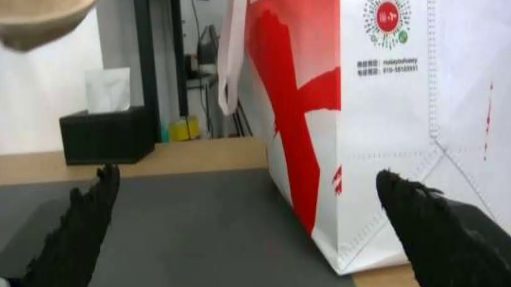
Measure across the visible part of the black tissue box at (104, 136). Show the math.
Actual span: about 22.3 cm
Edges: (62, 140), (152, 133)
Apparent span = sqrt((152 - 62)^2 + (140 - 133)^2) = 90 px
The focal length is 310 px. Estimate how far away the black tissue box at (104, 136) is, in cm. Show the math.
Distance from the camera = focal length * actual span / apparent span = 310 * 22.3 / 90 = 76.8 cm
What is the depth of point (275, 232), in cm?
43.0
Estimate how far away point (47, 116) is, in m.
0.95
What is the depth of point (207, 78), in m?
2.25
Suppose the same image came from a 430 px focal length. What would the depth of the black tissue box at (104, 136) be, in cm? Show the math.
Distance from the camera = focal length * actual span / apparent span = 430 * 22.3 / 90 = 106.5 cm
